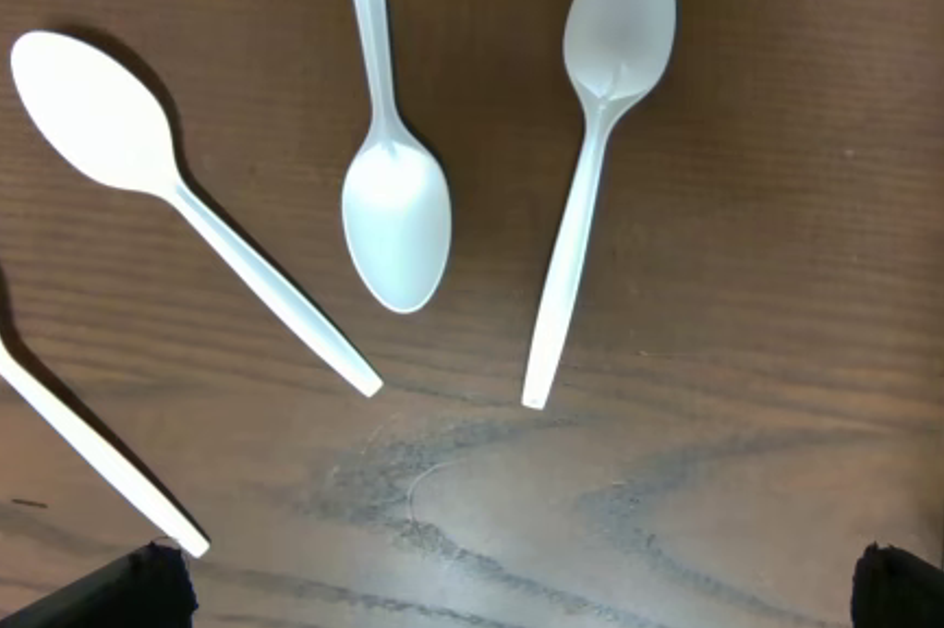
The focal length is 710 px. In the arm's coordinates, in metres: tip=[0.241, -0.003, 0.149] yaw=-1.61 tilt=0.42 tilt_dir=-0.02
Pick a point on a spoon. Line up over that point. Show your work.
Spoon: at (94, 107)
Spot straight below the gripper: (516, 413)
Error right in the picture ~ -0.147 m
Error up in the picture ~ 0.107 m
Picture right, in the arm's axes = (cos(yaw), sin(yaw)) = (cos(-1.61), sin(-1.61)) = (-0.039, -0.999)
Picture up, in the arm's axes = (-sin(yaw), cos(yaw)) = (0.999, -0.039)
Move = error right * picture right + error up * picture up = -0.147 * (-0.039, -0.999) + 0.107 * (0.999, -0.039) = (0.113, 0.143) m
Target = tip + move = (0.241, -0.003) + (0.113, 0.143) = (0.354, 0.140) m
Distance to move = sqrt(0.113**2 + 0.143**2) = 0.182 m
Lined up to begin with (within 0.02 m)? 0.182 >= 0.02, so no
